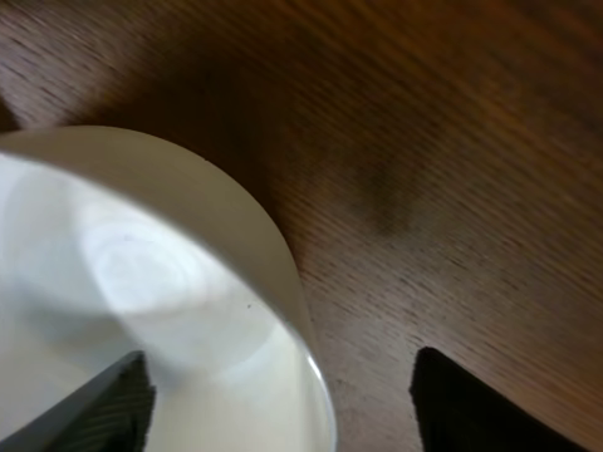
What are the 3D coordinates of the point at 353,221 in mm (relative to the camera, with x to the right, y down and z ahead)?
(14, -1, 109)

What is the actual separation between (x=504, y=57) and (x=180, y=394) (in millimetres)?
136

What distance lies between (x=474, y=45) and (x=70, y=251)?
0.386 ft

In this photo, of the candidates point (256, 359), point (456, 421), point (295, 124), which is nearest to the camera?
point (456, 421)

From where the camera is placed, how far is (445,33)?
85mm

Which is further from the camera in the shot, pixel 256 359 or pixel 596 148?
pixel 256 359

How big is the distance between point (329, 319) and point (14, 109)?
104 millimetres

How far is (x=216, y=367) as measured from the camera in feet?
0.441

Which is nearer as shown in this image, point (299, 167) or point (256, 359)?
point (299, 167)

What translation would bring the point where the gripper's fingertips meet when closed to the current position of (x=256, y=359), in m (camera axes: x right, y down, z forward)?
(-0.010, 0.008, 0.032)

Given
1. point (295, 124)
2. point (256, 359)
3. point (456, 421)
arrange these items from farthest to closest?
point (256, 359) → point (295, 124) → point (456, 421)

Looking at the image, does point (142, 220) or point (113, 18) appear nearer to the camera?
point (113, 18)

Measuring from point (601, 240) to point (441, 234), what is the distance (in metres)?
0.040

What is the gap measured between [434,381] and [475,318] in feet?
0.144

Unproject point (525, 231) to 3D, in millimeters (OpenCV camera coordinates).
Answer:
(57, 1, 106)

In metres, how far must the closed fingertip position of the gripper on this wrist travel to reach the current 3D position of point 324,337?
0.037

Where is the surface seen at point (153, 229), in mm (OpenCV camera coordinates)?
(-41, 1, 111)

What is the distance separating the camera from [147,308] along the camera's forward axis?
0.127 meters

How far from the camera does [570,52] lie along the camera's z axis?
8.5cm

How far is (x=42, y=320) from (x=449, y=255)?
12.7 centimetres

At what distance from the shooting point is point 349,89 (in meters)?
0.092

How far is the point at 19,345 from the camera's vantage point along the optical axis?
0.125 m

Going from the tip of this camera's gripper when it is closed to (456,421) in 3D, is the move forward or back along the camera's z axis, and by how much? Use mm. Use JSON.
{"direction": "back", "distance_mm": 20}

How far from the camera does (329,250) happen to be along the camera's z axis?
11.4cm

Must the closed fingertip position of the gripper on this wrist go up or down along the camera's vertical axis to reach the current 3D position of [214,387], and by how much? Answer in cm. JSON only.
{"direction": "down", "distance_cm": 2.0}

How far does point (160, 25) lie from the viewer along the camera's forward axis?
0.089 m

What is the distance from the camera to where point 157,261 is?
11.7 centimetres
